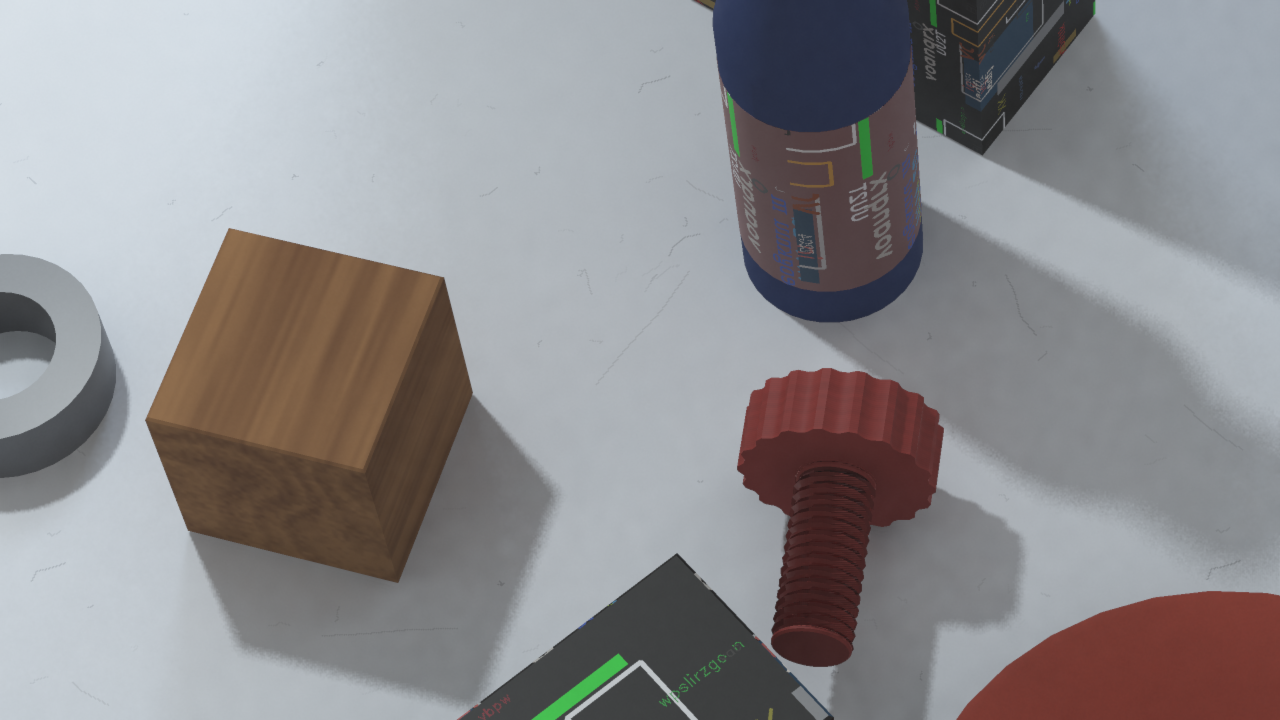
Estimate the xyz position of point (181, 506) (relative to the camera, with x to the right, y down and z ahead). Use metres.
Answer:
(-0.113, 0.036, 1.018)

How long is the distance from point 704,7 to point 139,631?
0.228 metres

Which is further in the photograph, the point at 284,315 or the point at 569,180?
the point at 569,180

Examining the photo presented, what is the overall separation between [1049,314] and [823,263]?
0.062 metres

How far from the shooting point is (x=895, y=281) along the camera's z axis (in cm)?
103.9

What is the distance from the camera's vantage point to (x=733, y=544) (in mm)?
1013

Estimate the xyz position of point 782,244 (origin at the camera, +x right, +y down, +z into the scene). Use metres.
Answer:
(0.035, -0.028, 1.017)

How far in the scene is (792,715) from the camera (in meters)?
0.908

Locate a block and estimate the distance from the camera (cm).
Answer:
(312, 404), 97.9 cm

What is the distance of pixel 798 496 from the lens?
987 millimetres

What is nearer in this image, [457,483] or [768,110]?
[768,110]

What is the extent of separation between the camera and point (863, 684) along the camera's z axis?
3.250 feet

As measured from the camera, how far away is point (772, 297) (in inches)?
41.12

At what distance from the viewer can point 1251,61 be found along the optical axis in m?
1.073

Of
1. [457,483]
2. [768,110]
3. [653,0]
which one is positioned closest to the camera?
[768,110]

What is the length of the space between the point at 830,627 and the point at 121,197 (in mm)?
239

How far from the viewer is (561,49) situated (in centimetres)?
109.5

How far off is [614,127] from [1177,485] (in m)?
0.180
